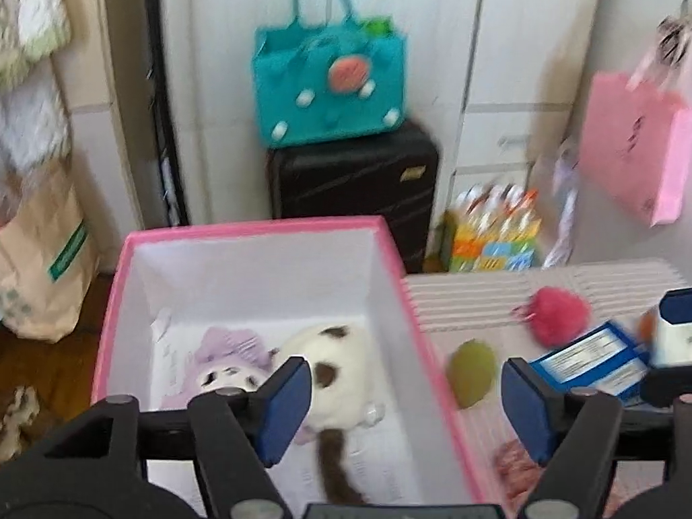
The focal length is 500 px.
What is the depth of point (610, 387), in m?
0.412
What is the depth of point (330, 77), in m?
0.887
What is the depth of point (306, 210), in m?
1.016
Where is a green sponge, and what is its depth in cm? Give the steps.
Pixel: (471, 369)
Edge pixels: (463, 344), (483, 398)
Apparent size = √((483 - 463)² + (398 - 344)²) = 58 px
True size ≈ 4.8 cm
Depth = focal length · true size / apparent size = 500 · 4.8 / 58 = 41.4 cm
